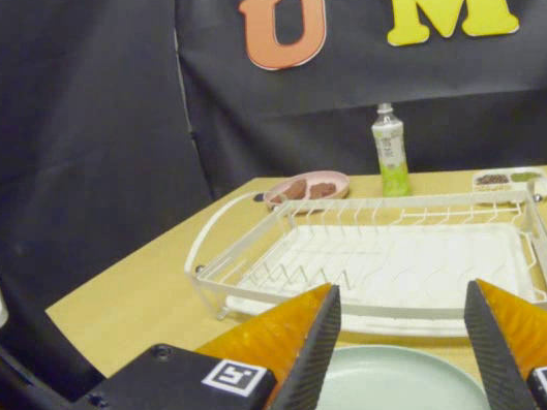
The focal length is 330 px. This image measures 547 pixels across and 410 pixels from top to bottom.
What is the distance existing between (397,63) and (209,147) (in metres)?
0.75

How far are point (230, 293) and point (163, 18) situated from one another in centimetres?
115.9

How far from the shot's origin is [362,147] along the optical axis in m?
0.92

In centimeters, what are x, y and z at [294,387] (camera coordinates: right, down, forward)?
(-0.1, 6.1, 8.3)

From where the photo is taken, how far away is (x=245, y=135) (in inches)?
44.01

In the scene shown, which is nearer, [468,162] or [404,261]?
[404,261]

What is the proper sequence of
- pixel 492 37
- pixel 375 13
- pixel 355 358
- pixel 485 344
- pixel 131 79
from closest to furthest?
pixel 485 344 → pixel 355 358 → pixel 492 37 → pixel 375 13 → pixel 131 79

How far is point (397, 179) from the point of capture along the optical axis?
0.63 m

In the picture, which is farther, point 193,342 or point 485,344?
point 193,342

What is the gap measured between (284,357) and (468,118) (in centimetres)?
85.2

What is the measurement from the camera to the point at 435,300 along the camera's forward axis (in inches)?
12.60

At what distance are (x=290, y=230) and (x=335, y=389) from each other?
0.37 meters

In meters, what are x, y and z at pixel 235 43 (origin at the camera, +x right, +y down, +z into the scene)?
(-0.176, -0.594, 1.005)

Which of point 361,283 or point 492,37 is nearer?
point 361,283

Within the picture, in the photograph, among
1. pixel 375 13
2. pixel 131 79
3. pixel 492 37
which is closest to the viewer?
pixel 492 37

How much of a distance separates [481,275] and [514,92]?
2.053 ft

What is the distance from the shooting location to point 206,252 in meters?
0.62

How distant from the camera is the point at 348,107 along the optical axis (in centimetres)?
89.1

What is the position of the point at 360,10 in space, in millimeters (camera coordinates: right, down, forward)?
(194, -613, 755)

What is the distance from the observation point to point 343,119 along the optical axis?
2.995 ft

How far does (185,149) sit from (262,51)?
0.49m

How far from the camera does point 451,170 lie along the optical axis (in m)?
0.81

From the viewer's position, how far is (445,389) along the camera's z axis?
20.2 cm
